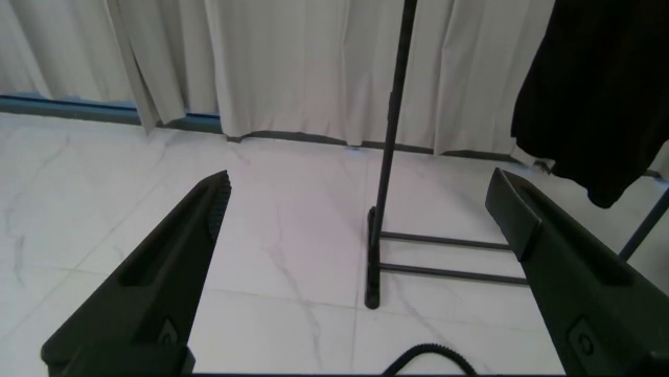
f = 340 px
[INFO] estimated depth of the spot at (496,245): 1.12 m.
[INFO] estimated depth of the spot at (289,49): 1.49 m.
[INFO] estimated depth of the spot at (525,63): 1.41 m.
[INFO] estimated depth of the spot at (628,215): 1.33 m.
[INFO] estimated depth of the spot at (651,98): 0.64 m.
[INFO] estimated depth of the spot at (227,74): 1.45 m.
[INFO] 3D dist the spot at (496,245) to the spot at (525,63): 0.82 m.
